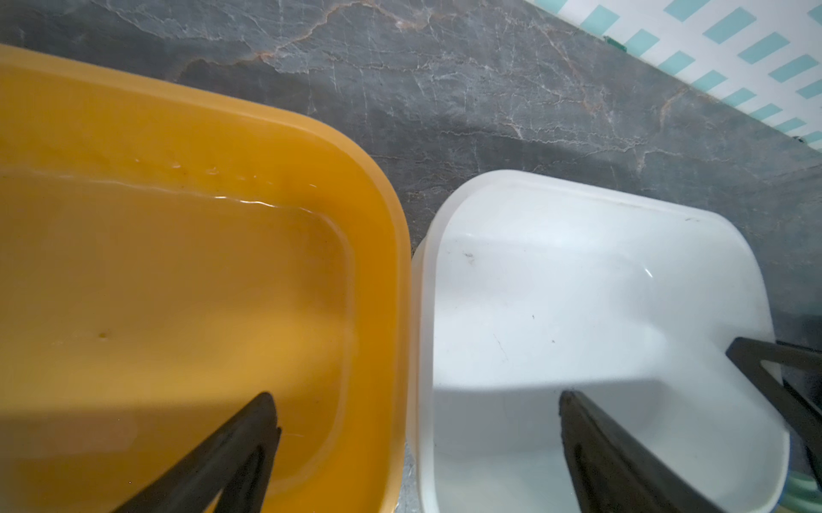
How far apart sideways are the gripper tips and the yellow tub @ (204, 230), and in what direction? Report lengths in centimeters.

Estimate: 10.6 cm to the left.

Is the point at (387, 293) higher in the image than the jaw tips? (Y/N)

Y.

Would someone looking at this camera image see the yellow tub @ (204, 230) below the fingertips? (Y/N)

N.

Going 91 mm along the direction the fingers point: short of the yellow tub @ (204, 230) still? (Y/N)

N.

